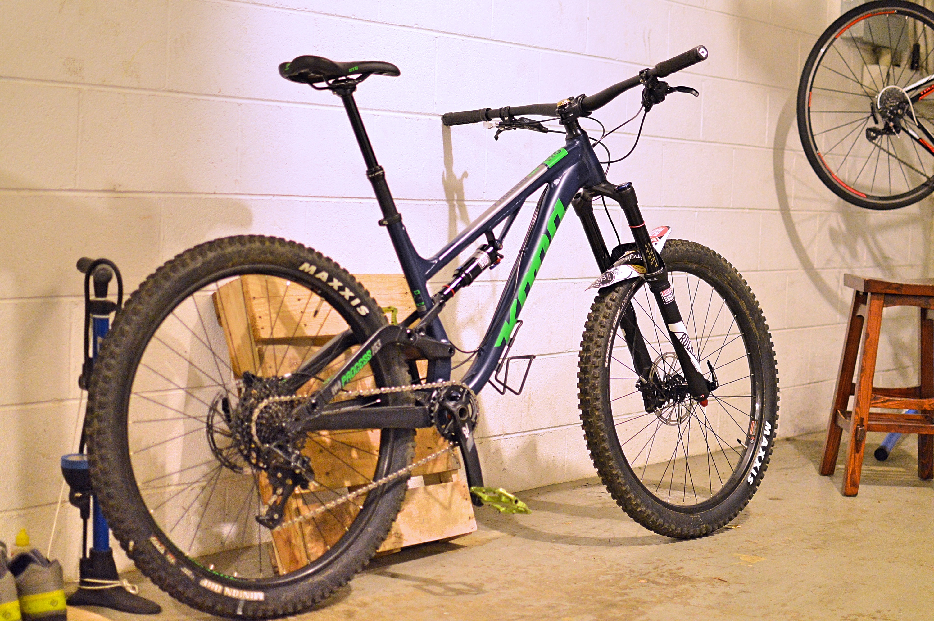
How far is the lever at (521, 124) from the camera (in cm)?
325.1
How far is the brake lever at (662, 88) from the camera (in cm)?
289.5
